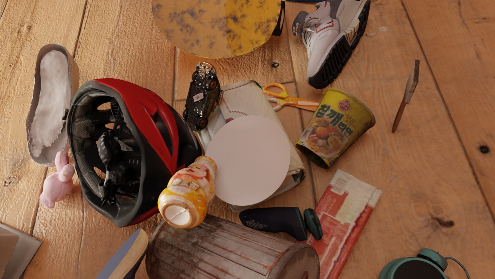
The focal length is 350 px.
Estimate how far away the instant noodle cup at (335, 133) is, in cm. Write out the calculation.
Endpoints: (303, 154), (359, 99)
Physical size ≈ 12.9 cm
Size in the image = √((359 - 303)² + (154 - 99)²) = 78 px
Depth = focal length × physical size / size in the image = 350 × 12.9 / 78 = 57.9 cm
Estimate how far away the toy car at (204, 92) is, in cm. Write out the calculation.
Endpoints: (211, 64), (195, 131)
Physical size ≈ 11.0 cm
Size in the image = √((211 - 195)² + (131 - 64)²) = 69 px
Depth = focal length × physical size / size in the image = 350 × 11.0 / 69 = 55.8 cm
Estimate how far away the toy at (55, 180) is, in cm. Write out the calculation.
Endpoints: (67, 152), (43, 205)
Physical size ≈ 10.3 cm
Size in the image = √((67 - 43)² + (205 - 152)²) = 58 px
Depth = focal length × physical size / size in the image = 350 × 10.3 / 58 = 62.2 cm
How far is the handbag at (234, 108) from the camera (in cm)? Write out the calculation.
Endpoints: (220, 87), (281, 193)
Physical size ≈ 20.6 cm
Size in the image = √((281 - 220)² + (193 - 87)²) = 122 px
Depth = focal length × physical size / size in the image = 350 × 20.6 / 122 = 59.1 cm
